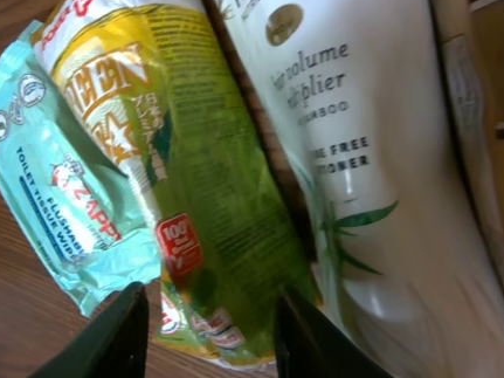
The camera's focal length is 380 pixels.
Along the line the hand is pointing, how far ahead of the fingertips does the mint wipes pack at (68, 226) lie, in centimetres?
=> Approximately 7.1 centimetres
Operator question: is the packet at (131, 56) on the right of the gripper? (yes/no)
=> No
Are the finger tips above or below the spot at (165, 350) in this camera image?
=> Above
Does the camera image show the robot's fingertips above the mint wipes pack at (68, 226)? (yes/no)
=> No
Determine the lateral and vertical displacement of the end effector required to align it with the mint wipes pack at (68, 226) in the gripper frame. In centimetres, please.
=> Left 6.4 centimetres; down 2.4 centimetres
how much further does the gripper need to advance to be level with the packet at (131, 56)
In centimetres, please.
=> Approximately 3.4 centimetres
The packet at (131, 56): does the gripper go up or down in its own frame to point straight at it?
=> Up
